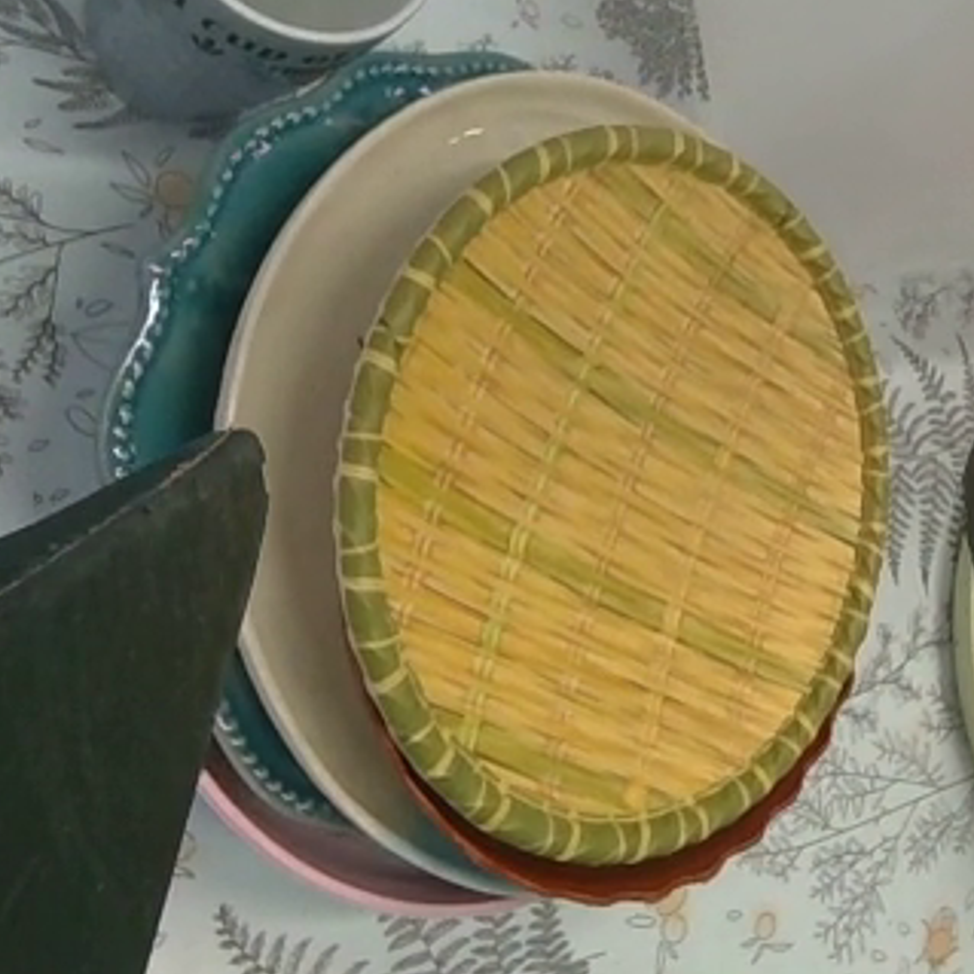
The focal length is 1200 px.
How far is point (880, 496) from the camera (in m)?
0.35
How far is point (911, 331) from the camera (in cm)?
49.0
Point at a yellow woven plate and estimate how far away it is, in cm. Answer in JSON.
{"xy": [609, 496], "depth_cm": 30.3}
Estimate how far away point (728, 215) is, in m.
0.32
